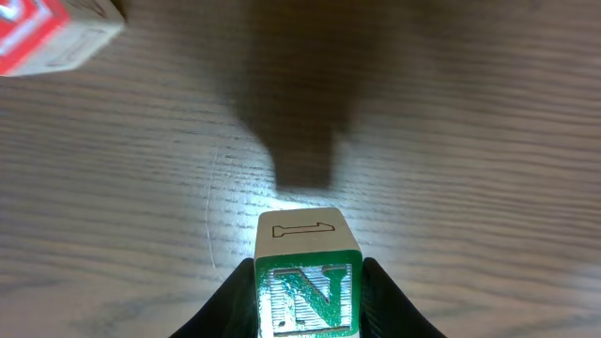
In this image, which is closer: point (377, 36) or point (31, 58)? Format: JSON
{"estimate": "point (31, 58)"}
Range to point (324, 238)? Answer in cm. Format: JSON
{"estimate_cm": 8.8}
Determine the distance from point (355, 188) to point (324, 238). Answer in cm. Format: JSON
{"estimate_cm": 5.2}
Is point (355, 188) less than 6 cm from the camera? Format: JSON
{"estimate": false}
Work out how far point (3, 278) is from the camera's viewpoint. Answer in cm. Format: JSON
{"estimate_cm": 15.2}
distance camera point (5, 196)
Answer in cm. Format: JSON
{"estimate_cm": 13.5}
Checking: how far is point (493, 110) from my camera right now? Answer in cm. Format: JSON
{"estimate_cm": 12.4}
